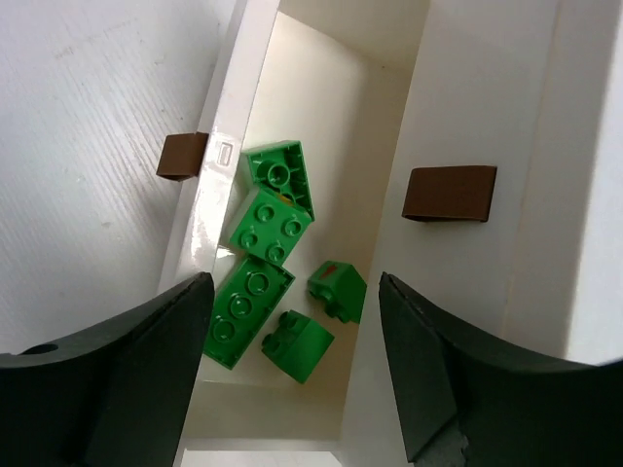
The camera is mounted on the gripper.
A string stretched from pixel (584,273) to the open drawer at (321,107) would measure 19 centimeters.
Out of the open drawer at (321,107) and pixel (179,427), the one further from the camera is the open drawer at (321,107).
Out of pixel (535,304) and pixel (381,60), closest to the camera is pixel (535,304).
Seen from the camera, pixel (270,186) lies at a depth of 21 centimeters.
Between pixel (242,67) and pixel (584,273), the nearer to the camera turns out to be pixel (584,273).
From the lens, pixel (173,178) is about 18 centimeters away.
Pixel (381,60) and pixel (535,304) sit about 21 centimeters from each other.
